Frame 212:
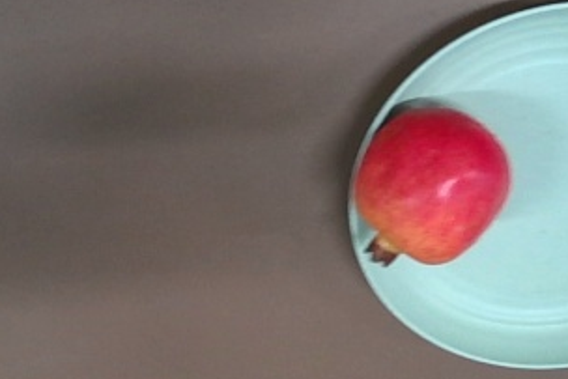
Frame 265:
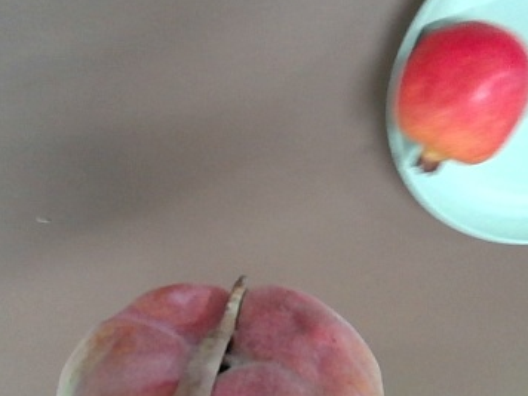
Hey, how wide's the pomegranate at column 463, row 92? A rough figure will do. 67 mm
